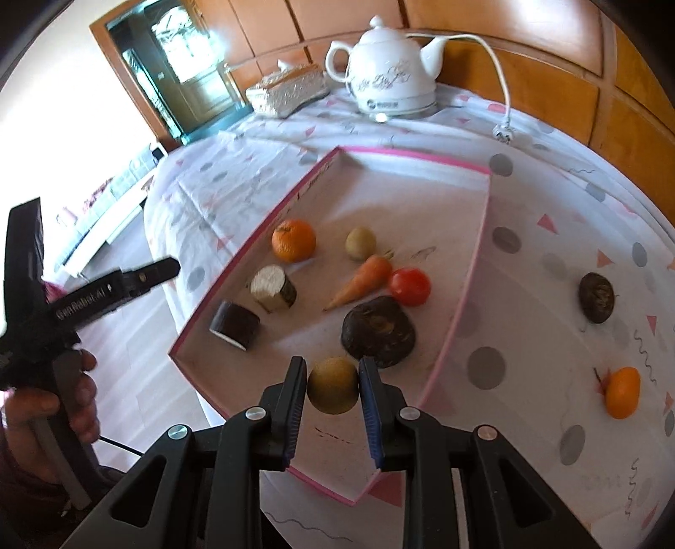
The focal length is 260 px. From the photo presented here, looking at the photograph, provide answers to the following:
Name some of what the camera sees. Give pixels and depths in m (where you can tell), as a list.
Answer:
- round yellow-green fruit (332, 385): 0.103 m
- tissue box (287, 89): 0.445 m
- small orange fruit (622, 392)
- small yellowish fruit (361, 243): 0.202 m
- pale cut stump (273, 288): 0.195 m
- pink-edged tray (473, 270)

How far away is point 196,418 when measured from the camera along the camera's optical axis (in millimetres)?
730

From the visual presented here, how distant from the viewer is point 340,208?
25.9 centimetres

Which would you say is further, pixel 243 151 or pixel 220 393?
pixel 243 151

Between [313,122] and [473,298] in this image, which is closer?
[473,298]

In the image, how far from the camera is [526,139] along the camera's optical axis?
0.262 meters

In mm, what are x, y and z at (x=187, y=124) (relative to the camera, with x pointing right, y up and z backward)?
(-2196, 2582, -2850)

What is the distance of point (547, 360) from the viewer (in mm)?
138

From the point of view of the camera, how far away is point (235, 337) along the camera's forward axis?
0.180 m

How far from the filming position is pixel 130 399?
0.846 metres

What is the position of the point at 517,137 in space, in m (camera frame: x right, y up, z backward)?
(0.291, 0.247, -0.271)

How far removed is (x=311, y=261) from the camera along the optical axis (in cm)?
23.1

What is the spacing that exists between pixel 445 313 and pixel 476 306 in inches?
1.07

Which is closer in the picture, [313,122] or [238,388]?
[238,388]

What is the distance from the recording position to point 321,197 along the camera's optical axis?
276 mm

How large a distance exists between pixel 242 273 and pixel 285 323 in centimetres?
6.9

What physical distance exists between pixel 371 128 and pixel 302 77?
0.986 feet

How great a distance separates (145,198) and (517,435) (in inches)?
96.78
